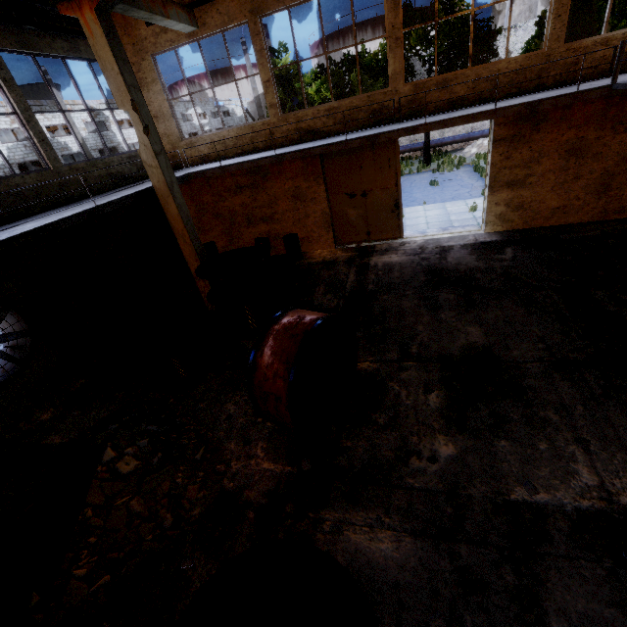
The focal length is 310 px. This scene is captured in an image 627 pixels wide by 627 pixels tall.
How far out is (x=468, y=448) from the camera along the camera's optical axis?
486 cm

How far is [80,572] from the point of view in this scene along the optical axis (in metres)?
4.39

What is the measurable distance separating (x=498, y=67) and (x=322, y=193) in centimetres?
626

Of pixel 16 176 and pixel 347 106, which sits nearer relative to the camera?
pixel 16 176

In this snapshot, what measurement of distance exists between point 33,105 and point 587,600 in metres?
43.3

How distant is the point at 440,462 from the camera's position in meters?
4.76

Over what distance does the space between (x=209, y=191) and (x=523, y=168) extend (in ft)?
37.6

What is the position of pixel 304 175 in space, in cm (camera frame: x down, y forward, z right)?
(-516, 1176, -35)

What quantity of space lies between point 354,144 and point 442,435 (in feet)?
25.0

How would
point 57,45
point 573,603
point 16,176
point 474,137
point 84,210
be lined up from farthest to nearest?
point 474,137 → point 57,45 → point 16,176 → point 84,210 → point 573,603

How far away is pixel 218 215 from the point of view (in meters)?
13.5

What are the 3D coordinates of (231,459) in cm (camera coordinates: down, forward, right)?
(259, 554, -144)

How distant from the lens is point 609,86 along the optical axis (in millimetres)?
6859

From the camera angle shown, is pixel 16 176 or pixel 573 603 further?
pixel 16 176

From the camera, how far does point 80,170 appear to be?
364 inches

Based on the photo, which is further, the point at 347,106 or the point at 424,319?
the point at 347,106

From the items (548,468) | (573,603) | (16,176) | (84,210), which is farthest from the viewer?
(16,176)

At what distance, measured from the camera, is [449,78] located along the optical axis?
9.29 metres

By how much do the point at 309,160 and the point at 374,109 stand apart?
8.84 ft

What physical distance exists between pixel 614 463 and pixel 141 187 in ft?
37.4

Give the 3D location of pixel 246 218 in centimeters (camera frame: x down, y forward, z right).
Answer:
(-400, 1327, -284)

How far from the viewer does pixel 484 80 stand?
9.14 meters

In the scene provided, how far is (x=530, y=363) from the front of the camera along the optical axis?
5996mm
